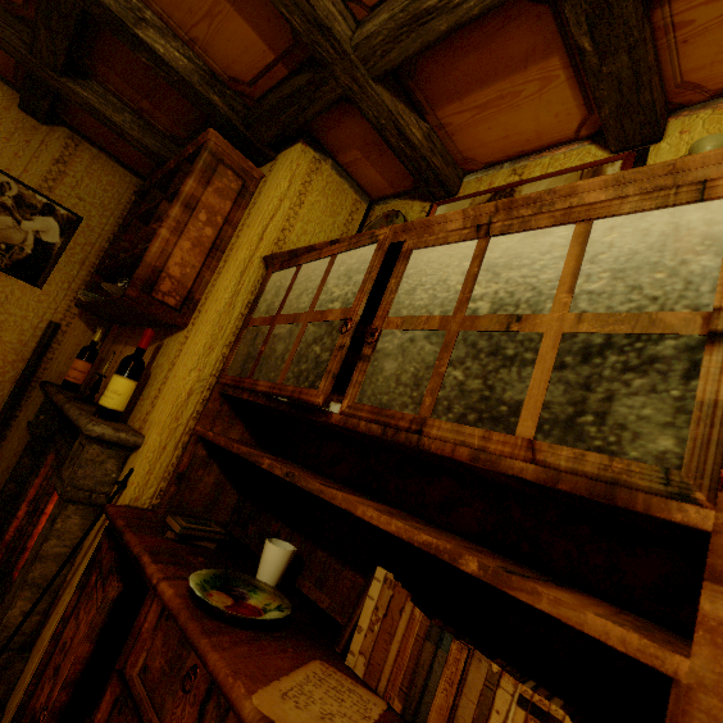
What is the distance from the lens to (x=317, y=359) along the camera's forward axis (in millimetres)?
1295

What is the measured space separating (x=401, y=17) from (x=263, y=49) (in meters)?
0.75

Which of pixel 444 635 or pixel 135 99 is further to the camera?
pixel 135 99

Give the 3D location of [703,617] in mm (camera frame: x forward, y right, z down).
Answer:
(520, 459, 343)

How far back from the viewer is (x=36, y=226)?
9.59 ft

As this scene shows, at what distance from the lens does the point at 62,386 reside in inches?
109

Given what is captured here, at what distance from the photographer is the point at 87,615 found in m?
1.29

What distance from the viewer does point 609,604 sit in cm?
81

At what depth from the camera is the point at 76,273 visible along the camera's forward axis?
3.09 metres

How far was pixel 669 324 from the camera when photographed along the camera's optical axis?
0.70 meters

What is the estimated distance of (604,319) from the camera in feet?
2.58

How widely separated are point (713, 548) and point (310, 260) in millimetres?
1458

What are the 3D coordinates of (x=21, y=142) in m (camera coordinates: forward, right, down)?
(2.86, -2.24, -1.44)

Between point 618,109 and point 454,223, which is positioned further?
point 618,109

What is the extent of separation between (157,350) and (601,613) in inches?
87.8

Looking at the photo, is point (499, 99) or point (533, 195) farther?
point (499, 99)

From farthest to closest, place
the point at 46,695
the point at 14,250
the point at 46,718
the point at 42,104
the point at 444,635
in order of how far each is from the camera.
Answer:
the point at 14,250, the point at 42,104, the point at 46,695, the point at 46,718, the point at 444,635

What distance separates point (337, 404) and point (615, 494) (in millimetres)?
989

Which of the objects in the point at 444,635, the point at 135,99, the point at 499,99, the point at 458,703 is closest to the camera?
the point at 458,703

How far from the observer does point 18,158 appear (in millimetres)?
2851

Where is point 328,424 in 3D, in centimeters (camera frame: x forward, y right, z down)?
(133, -10, 21)

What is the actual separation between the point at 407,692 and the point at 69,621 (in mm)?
1271

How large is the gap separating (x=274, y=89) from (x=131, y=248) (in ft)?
4.43
